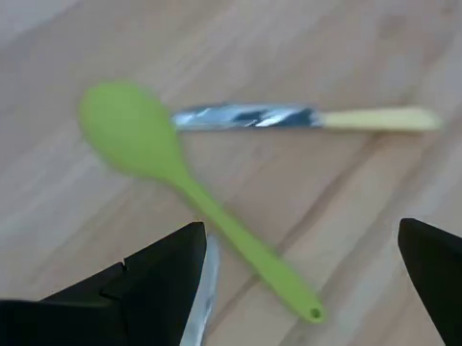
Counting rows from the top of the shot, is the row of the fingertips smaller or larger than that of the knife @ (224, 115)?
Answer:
The row number is larger for the fingertips.
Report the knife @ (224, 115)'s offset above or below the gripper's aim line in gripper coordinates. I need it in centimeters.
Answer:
Shift 2.4 centimeters up.
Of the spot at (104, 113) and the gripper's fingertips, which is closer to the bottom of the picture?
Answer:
The gripper's fingertips are nearer the bottom of the picture than the spot at (104, 113).
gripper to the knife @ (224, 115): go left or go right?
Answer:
Pretty sure it's left.
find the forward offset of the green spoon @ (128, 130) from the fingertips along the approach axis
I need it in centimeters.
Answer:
Still 7.5 centimeters.
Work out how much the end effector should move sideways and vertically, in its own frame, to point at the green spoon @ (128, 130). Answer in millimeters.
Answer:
Shift 90 millimeters left and 20 millimeters up.
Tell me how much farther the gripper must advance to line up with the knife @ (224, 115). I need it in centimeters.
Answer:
The knife @ (224, 115): 10.3 centimeters.
